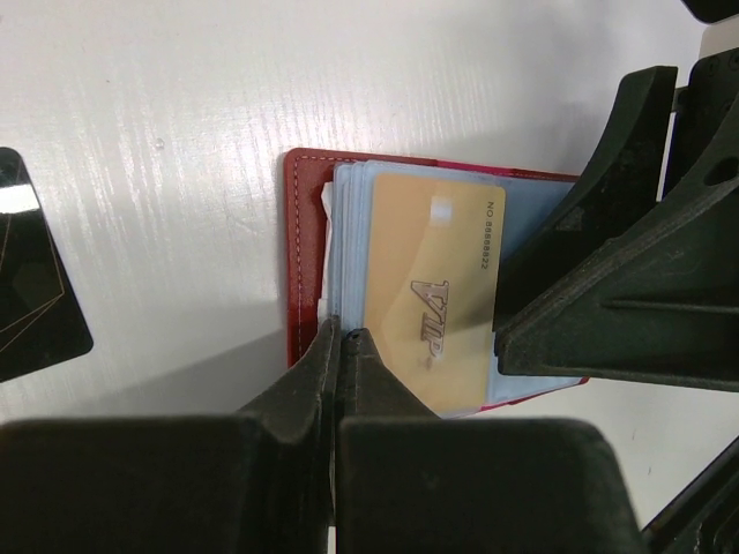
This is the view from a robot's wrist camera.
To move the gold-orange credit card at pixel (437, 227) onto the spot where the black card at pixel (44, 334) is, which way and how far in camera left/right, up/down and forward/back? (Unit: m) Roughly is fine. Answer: 0.10 to the left, 0.03 down, 0.04 back
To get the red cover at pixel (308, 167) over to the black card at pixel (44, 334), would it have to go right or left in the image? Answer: left
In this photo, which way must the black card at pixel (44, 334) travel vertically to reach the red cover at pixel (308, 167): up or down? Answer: up
